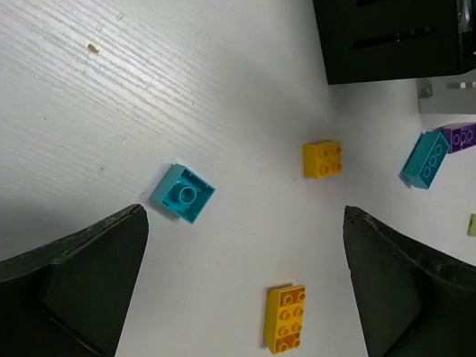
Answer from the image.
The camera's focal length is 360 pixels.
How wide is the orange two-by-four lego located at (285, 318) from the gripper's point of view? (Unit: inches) 1.5
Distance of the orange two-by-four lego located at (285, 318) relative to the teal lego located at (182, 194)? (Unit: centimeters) 16.0
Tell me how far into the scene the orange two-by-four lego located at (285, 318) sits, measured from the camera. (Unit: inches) 13.0
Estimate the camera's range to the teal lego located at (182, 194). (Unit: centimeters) 26.3
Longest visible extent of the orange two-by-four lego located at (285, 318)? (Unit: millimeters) 65
